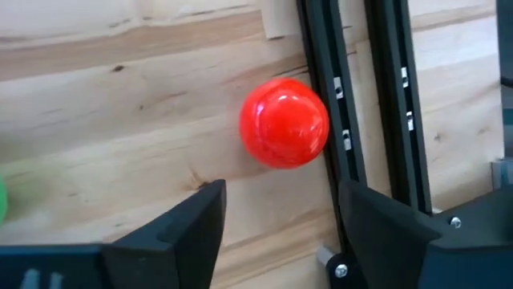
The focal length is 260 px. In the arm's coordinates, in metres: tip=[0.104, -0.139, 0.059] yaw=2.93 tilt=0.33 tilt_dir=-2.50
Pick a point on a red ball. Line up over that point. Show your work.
Red ball: at (284, 128)
Spot straight below the gripper: (251, 160)
Gap right in the picture: about 0.011 m
Gap up in the picture: about 0.024 m
Picture right, in the arm's axes = (cos(yaw), sin(yaw)) = (cos(2.93), sin(2.93)) = (-0.978, 0.210)
Picture up, in the arm's axes = (-sin(yaw), cos(yaw)) = (-0.210, -0.978)
Move = gap right * picture right + gap up * picture up = 0.011 * (-0.978, 0.210) + 0.024 * (-0.210, -0.978) = (-0.016, -0.021) m
New position = tip + move = (0.104, -0.139) + (-0.016, -0.021) = (0.088, -0.160) m
Length of the move = sqrt((-0.016)^2 + (-0.021)^2) = 0.026 m
Already lined up (within 0.02 m)? 0.026 >= 0.02, so no
